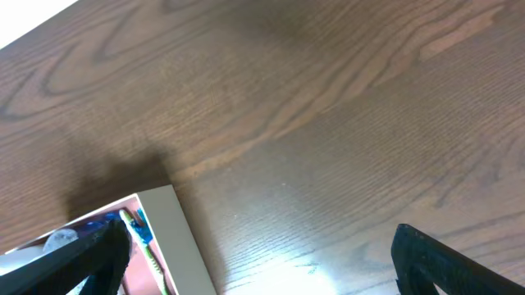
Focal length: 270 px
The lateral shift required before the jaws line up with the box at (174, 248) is 0.108 metres left.
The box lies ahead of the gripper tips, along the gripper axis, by 0.175 metres.
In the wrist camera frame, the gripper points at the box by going down.
